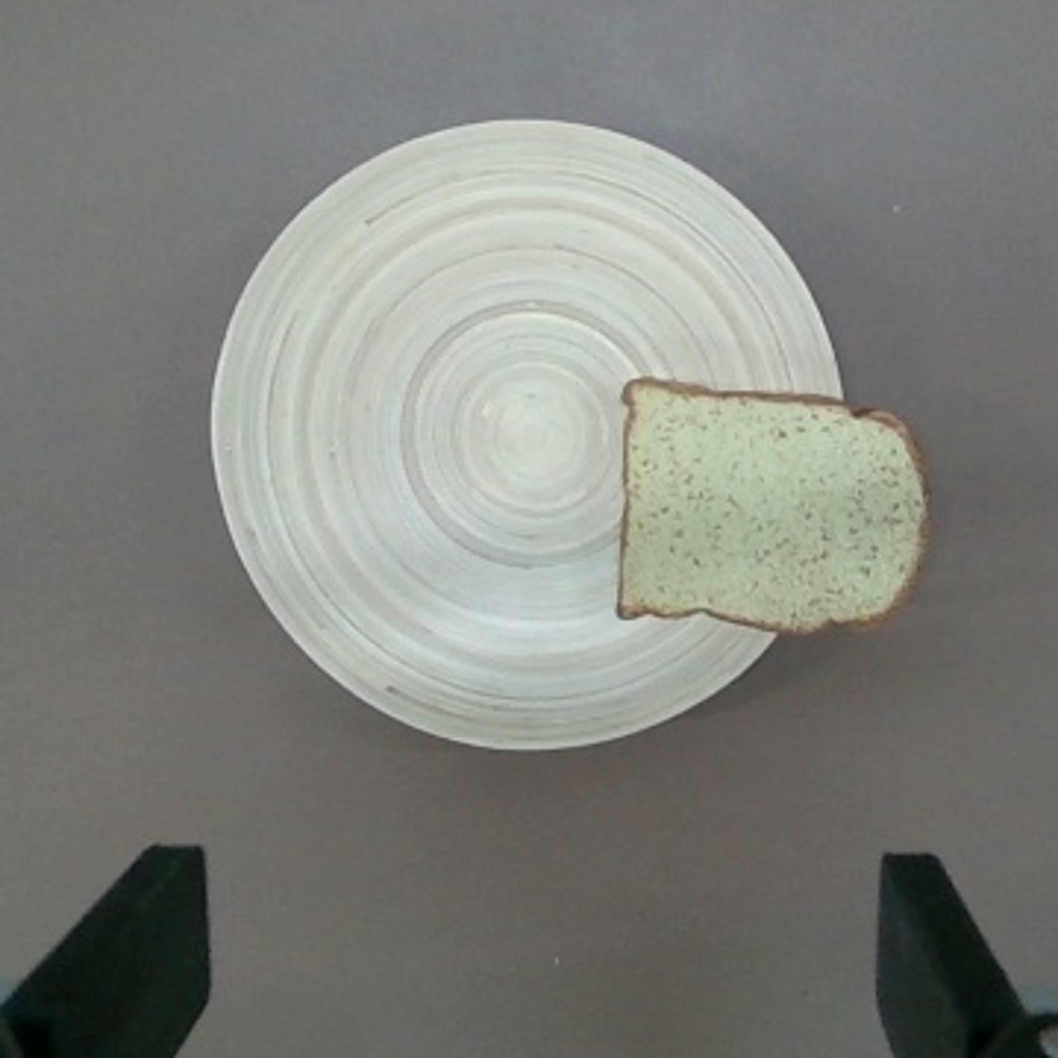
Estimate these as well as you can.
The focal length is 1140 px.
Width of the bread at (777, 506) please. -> 0.138 meters wide.
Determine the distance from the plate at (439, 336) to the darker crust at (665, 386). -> The distance is about 0.113 meters.
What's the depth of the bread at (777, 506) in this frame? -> Around 0.523 meters.
